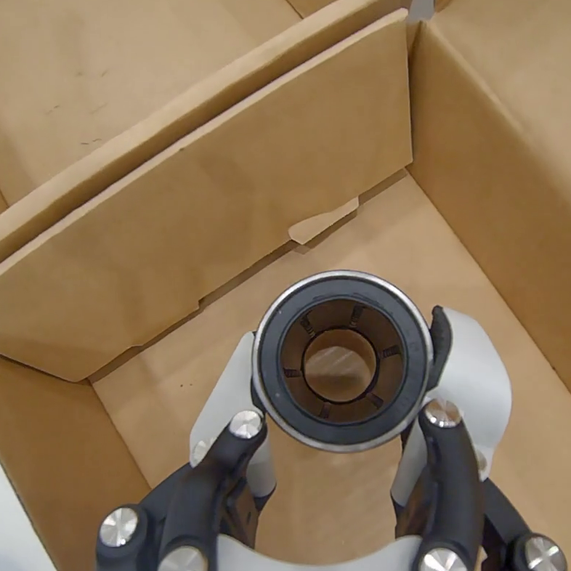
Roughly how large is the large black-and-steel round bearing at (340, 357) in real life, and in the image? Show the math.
Actual size ~ 5.0 cm
Opposite edges: (324, 449), (357, 271)
Size in the image = sqrt((357 - 324)**2 + (449 - 271)**2) = 181 px
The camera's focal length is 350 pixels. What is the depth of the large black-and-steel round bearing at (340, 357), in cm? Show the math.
Depth = focal length * actual size / size in the image = 350 * 5.0 / 181 = 9.7 cm
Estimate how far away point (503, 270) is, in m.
0.15
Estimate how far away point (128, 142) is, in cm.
11.5
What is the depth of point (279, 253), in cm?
17.8
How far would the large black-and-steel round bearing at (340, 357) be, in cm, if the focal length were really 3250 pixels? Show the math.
Depth = focal length * actual size / size in the image = 3250 * 5.0 / 181 = 89.8 cm
